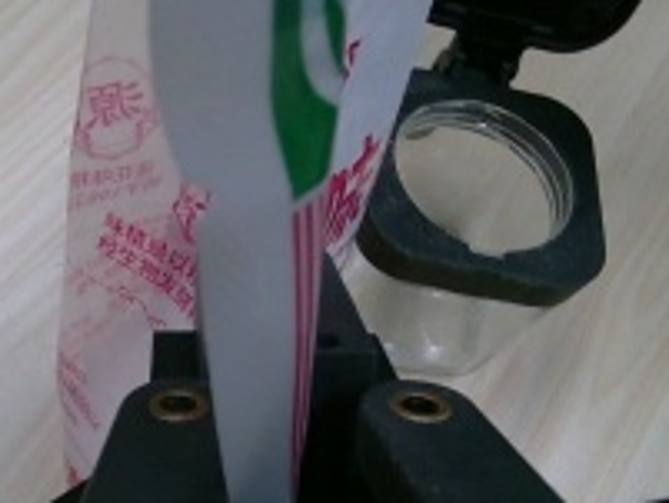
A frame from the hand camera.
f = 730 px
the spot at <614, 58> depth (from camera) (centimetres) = 41
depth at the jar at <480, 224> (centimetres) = 33
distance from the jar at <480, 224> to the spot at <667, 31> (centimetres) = 19
